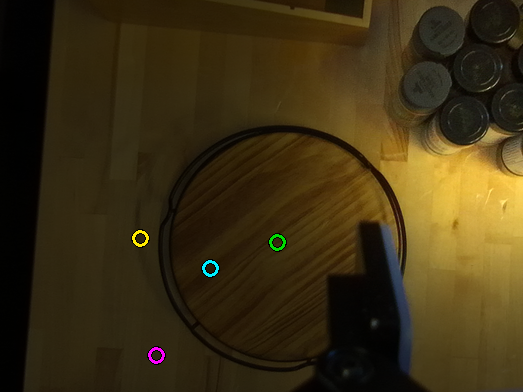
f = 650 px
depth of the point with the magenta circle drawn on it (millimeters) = 679
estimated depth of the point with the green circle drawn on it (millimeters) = 647
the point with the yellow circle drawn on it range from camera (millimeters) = 685
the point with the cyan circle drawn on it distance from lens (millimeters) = 652
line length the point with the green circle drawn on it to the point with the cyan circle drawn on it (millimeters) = 72
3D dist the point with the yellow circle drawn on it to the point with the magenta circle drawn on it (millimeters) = 123
